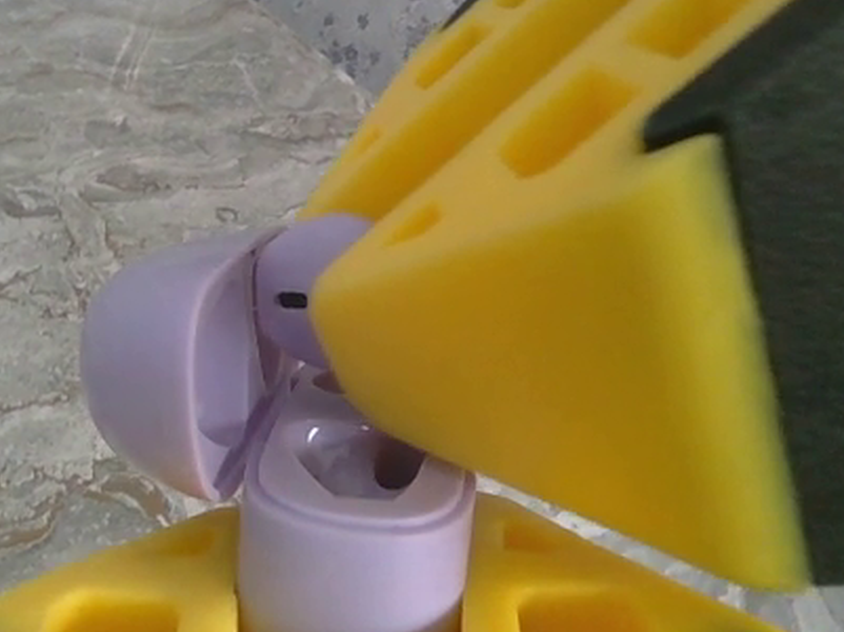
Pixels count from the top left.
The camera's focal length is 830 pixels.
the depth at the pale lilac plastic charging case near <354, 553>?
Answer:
6.1 cm
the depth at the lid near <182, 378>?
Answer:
6.7 cm
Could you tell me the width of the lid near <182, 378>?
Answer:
1.8 cm
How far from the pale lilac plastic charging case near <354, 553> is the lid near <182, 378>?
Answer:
1.9 cm
